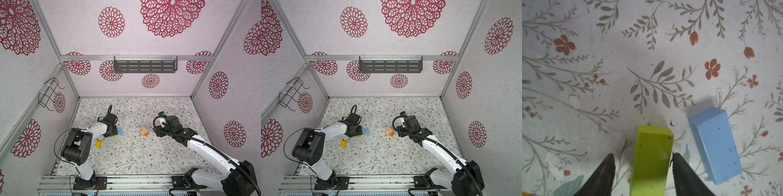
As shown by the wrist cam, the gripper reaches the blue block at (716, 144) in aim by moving up.
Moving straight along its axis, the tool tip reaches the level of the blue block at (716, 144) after 6 millimeters.
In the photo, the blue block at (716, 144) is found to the right of the gripper.
